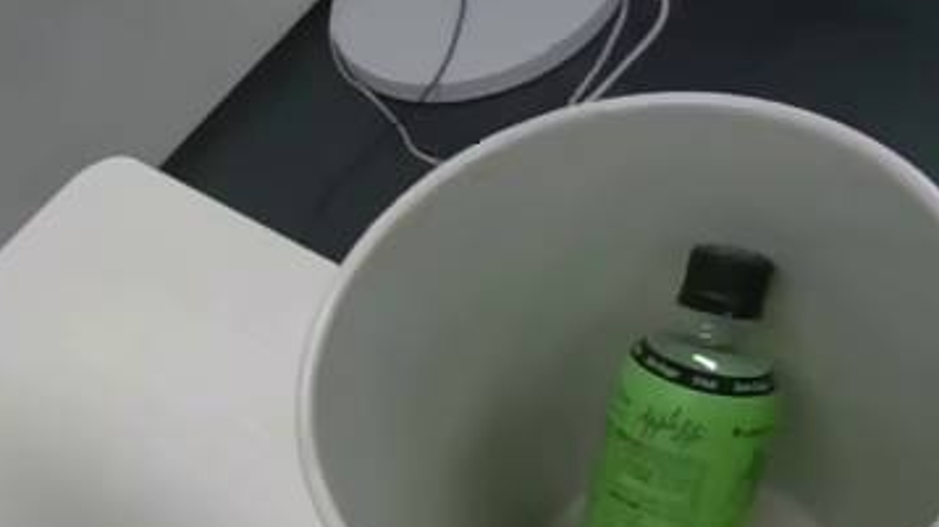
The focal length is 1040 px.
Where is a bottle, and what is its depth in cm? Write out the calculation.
Pixel: (685, 439)
Endpoints: (604, 439), (756, 482)
Span in pixels = sqrt((756 - 604)**2 + (482 - 439)**2) = 158 px
Physical span ~ 5.7 cm
Distance = focal length * physical span / span in pixels = 1040 * 5.7 / 158 = 37.5 cm
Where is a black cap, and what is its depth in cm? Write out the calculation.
Pixel: (730, 281)
Endpoints: (687, 271), (764, 290)
Span in pixels = sqrt((764 - 687)**2 + (290 - 271)**2) = 79 px
Physical span ~ 2.8 cm
Distance = focal length * physical span / span in pixels = 1040 * 2.8 / 79 = 36.9 cm
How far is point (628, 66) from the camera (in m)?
1.717
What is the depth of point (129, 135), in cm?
184.9
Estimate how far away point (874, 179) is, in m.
0.319
